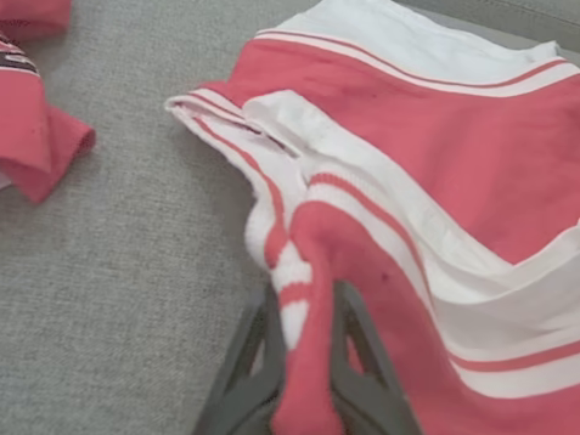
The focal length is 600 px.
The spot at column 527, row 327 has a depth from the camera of 18cm.
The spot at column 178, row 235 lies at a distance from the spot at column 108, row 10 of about 14cm.
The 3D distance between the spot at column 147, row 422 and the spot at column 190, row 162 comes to 9cm.
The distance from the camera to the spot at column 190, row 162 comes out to 21cm.
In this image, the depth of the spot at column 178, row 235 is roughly 18cm.
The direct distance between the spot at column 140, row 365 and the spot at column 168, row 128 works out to 9cm.
